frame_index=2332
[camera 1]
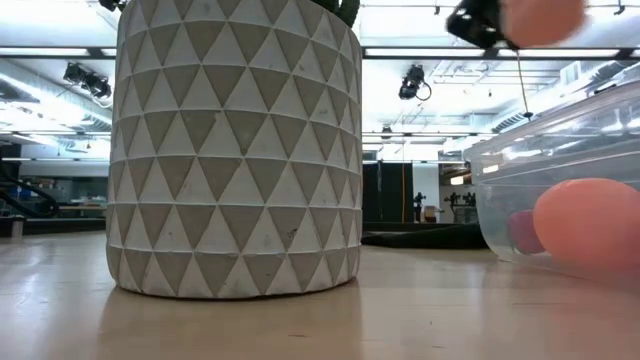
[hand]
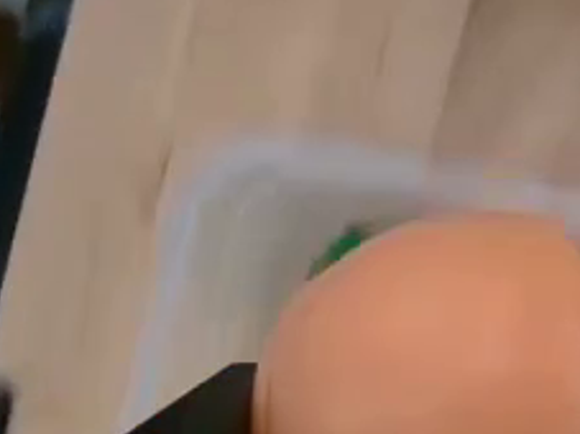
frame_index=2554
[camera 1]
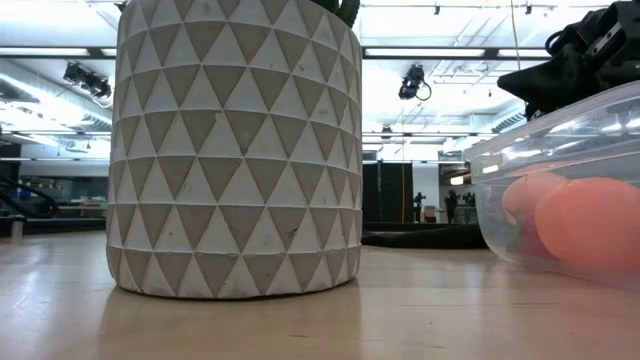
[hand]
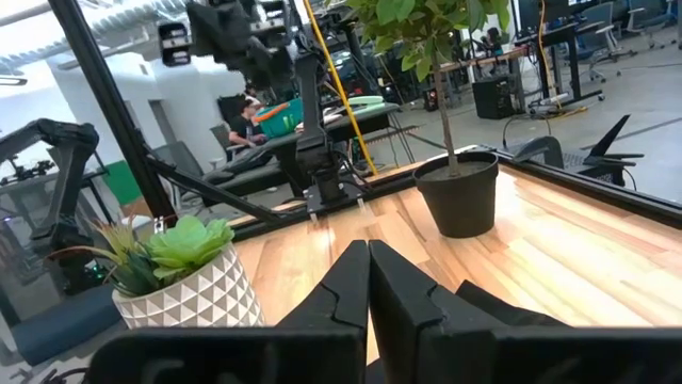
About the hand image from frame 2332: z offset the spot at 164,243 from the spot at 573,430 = 0.236 m.
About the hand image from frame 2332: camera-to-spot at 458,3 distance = 0.273 m.
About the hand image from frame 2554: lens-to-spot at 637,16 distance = 5.143 m.
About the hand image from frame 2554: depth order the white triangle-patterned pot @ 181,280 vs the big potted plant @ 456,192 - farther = The big potted plant.
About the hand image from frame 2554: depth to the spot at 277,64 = 0.549 m.
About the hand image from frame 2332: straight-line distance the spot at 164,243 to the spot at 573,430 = 0.247 m.
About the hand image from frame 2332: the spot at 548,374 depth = 0.075 m.
